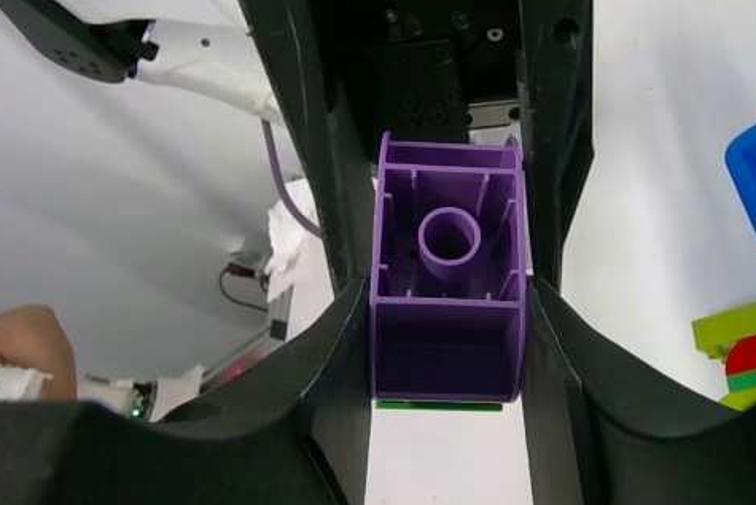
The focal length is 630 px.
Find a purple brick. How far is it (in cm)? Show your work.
Location: (451, 214)
Edges: (448, 144), (448, 400)
Size in pixels = 400 − 144 = 256 px
True size ≈ 5.6 cm
Depth = focal length × true size / size in pixels = 630 × 5.6 / 256 = 13.8 cm
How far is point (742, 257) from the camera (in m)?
0.419
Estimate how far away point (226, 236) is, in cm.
138.8
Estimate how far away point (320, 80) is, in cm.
17.7
